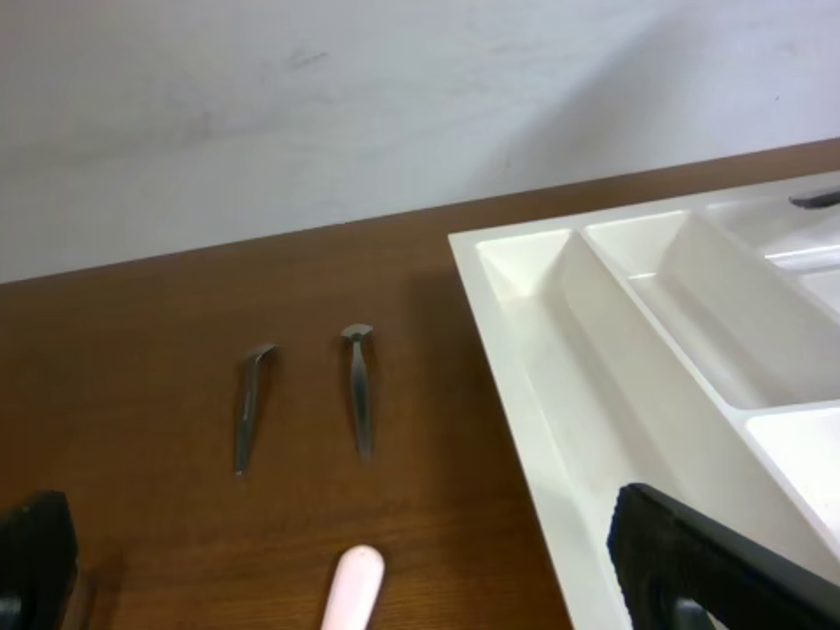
1. Reading the picture as a north-up map, is the grey utensil at <357, 331> further north than the pink-handled utensil at <357, 576>?
Options: yes | no
yes
2. Assuming identical actual sizes, which would cover more pixels: the grey utensil at <357, 331> or the pink-handled utensil at <357, 576>?
Options: the grey utensil | the pink-handled utensil
the pink-handled utensil
3. If a cord tied at the lens exactly reached the grey utensil at <357, 331>, would it be too short for the pink-handled utensil at <357, 576>?
Options: no | yes
no
